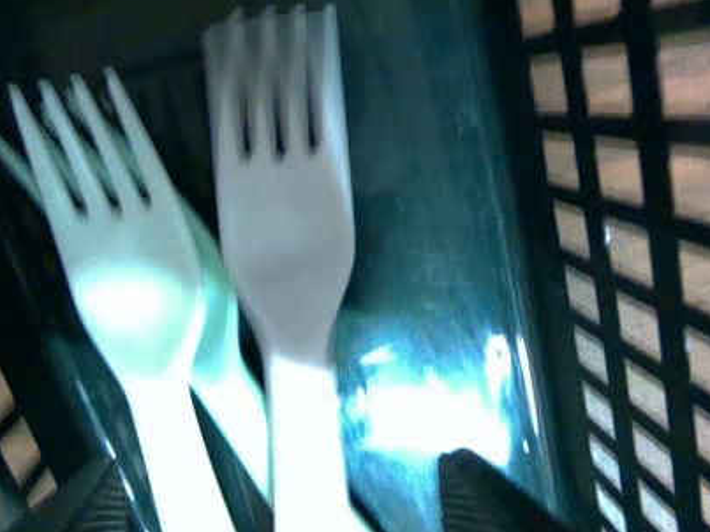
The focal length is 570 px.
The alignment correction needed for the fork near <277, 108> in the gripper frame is 0.3 cm to the left and 5.3 cm up.
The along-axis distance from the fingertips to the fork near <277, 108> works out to 4.1 cm.
